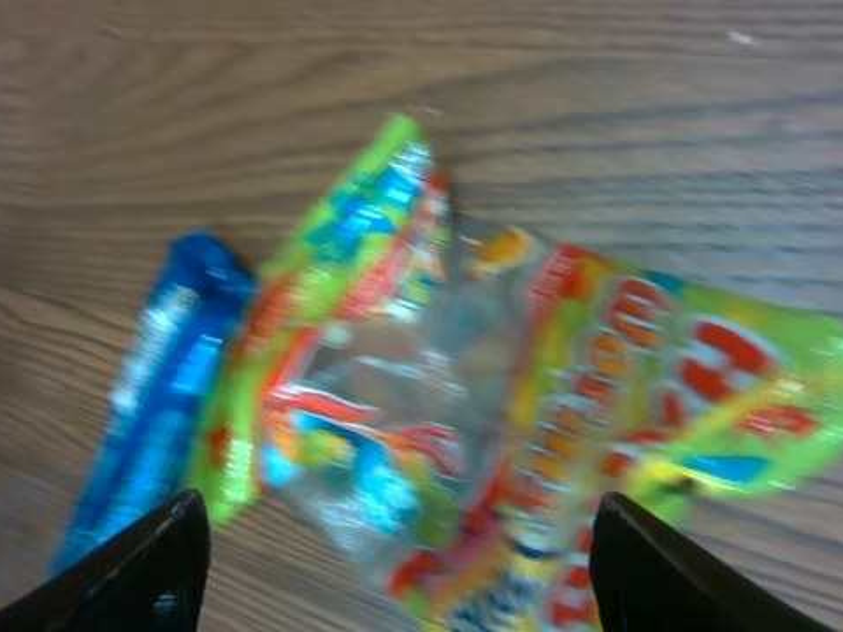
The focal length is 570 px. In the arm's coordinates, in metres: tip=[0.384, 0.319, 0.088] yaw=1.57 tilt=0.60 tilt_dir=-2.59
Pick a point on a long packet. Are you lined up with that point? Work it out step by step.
Long packet: at (485, 376)
Spot straight below the gripper: (496, 442)
Gap right in the picture: about -0.003 m
Gap up in the picture: about 0.021 m
Picture right, in the arm's axes = (cos(yaw), sin(yaw)) = (cos(1.57), sin(1.57)) = (0.001, 1.000)
Picture up, in the arm's axes = (-sin(yaw), cos(yaw)) = (-1.000, 0.001)
Move = gap right * picture right + gap up * picture up = -0.003 * (0.001, 1.000) + 0.021 * (-1.000, 0.001) = (-0.021, -0.003) m
Goal = tip + move = (0.384, 0.319) + (-0.021, -0.003) = (0.363, 0.316) m
Length of the move = sqrt((-0.021)^2 + (-0.003)^2) = 0.021 m
Lined up (within 0.02 m)? 0.021 >= 0.02, so no
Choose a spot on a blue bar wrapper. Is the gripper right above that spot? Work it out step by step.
Blue bar wrapper: at (204, 288)
Spot straight below the gripper: (496, 442)
Gap right in the picture: about -0.097 m
Gap up in the picture: about 0.051 m
Picture right, in the arm's axes = (cos(yaw), sin(yaw)) = (cos(1.57), sin(1.57)) = (0.001, 1.000)
Picture up, in the arm's axes = (-sin(yaw), cos(yaw)) = (-1.000, 0.001)
Move = gap right * picture right + gap up * picture up = -0.097 * (0.001, 1.000) + 0.051 * (-1.000, 0.001) = (-0.051, -0.097) m
Goal = tip + move = (0.384, 0.319) + (-0.051, -0.097) = (0.333, 0.222) m
Length of the move = sqrt((-0.051)^2 + (-0.097)^2) = 0.110 m
Lined up (within 0.02 m)? 0.110 >= 0.02, so no
